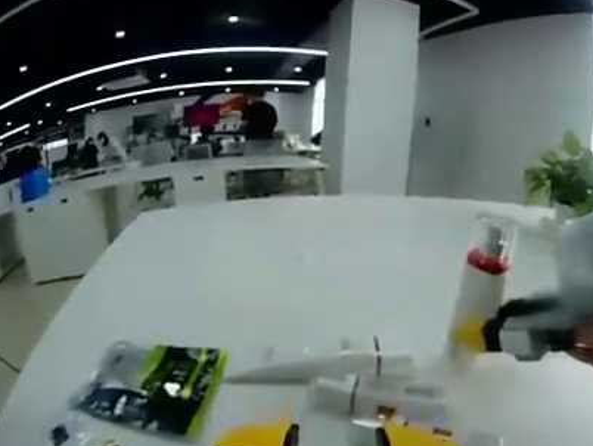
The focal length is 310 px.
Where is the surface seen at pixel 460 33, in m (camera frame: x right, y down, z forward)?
(1.611, -2.147, 2.562)

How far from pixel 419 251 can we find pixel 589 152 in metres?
0.776

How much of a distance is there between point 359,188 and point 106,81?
5266 mm

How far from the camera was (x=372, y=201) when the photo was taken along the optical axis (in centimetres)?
107.2

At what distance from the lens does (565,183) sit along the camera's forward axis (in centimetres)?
70.7

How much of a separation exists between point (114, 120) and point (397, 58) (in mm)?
5358

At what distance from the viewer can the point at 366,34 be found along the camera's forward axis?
2400 millimetres

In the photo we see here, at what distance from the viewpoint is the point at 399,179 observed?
9.468 ft

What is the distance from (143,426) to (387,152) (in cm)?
286.9

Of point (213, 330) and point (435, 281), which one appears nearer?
point (213, 330)

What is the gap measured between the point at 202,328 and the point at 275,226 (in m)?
0.428

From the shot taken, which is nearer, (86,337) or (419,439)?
(419,439)

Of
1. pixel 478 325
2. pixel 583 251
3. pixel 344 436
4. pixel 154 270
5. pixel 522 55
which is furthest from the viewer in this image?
pixel 522 55

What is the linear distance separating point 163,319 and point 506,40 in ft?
10.427

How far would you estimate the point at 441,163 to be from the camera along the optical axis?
3.064 metres

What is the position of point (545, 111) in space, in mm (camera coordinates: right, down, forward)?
(1861, -1003, 1768)

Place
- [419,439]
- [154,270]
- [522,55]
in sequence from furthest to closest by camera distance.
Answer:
[522,55] > [154,270] > [419,439]

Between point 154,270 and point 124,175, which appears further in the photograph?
point 124,175

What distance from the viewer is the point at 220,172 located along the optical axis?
231.4cm

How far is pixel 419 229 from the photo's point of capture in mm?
758

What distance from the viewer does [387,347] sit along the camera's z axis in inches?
12.56

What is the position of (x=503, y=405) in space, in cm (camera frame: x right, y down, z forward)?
(19.8, 16.9, 21.3)

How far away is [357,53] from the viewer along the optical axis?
245.3cm
